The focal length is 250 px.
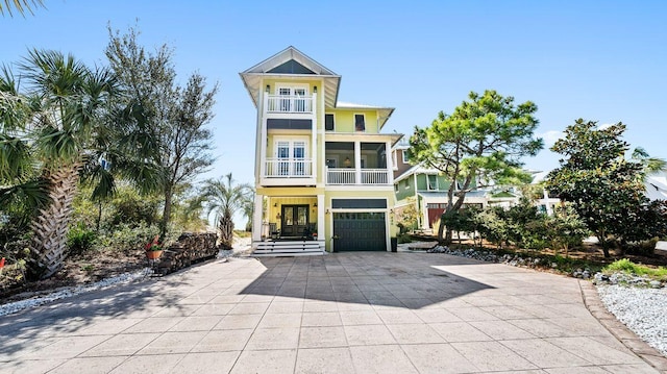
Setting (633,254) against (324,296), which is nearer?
(324,296)

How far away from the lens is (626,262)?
21.0 feet

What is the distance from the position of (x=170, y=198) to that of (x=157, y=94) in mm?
4803

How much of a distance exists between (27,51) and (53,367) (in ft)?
26.8

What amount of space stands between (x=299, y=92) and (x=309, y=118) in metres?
2.24

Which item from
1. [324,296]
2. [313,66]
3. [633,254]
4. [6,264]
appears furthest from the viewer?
[313,66]

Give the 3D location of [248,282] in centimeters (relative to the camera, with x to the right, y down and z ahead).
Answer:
(-223, 252, 657)

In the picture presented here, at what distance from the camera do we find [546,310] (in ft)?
14.3

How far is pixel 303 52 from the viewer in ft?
46.1

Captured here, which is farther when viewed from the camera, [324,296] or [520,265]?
[520,265]

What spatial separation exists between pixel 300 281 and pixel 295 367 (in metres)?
4.08

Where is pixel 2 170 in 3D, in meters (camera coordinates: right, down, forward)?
(-6.95, -0.35, 5.26)

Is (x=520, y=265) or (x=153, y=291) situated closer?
(x=153, y=291)

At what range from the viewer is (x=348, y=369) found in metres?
2.59

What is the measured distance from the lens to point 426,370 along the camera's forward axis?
2568 mm

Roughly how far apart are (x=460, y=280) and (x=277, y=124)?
10.5 meters

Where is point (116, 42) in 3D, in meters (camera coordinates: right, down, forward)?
(-9.46, -6.31, 10.90)

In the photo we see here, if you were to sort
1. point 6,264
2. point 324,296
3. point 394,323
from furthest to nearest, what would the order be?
point 6,264 > point 324,296 > point 394,323

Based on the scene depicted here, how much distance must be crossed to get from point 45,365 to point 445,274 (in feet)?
26.5

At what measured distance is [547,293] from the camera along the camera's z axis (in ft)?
17.7

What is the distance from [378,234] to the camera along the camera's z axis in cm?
1367

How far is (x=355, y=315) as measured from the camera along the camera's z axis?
4.14 metres

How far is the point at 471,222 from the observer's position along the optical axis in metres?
11.7
